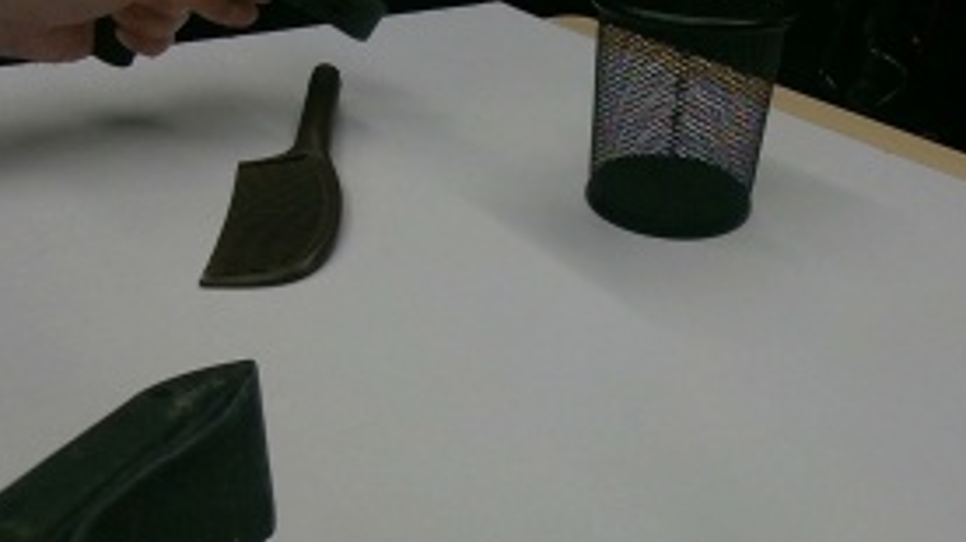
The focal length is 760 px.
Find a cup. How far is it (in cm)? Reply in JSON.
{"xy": [691, 43], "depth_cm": 30.3}
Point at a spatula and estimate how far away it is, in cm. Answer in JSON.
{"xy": [278, 236], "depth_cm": 32.7}
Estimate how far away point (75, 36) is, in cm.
38.0
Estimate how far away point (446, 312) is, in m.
0.297
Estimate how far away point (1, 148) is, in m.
0.395
